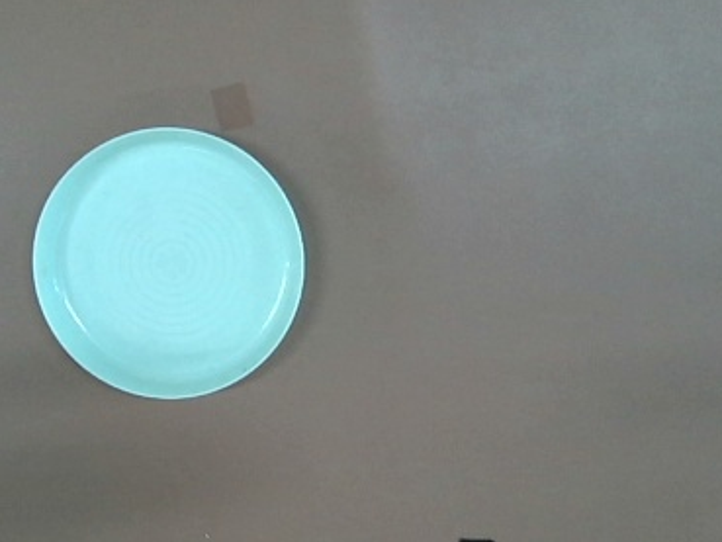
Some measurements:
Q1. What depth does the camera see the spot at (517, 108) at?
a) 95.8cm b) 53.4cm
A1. b

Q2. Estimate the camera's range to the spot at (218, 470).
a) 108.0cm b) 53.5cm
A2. b

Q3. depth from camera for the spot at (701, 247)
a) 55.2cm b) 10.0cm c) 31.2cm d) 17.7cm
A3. a

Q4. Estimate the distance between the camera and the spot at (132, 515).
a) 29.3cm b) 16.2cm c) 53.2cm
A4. c

